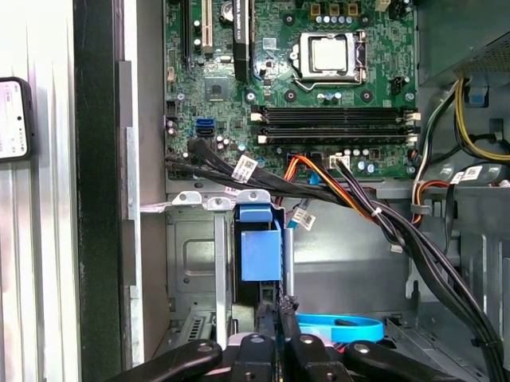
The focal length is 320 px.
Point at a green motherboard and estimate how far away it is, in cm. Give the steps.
Pixel: (204, 87)
Edge pixels: (166, 89), (414, 89)
Span in the image = 414 - 166 = 248 px
Actual span ≈ 24.3 cm
Distance = focal length · actual span / span in the image = 320 · 24.3 / 248 = 31.4 cm
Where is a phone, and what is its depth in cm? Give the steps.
Pixel: (17, 113)
Edge pixels: (17, 77), (17, 159)
Span in the image = 159 - 77 = 82 px
Actual span ≈ 7.9 cm
Distance = focal length · actual span / span in the image = 320 · 7.9 / 82 = 30.8 cm
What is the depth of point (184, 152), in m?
0.300
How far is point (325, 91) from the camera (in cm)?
30.8
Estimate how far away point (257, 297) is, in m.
0.171
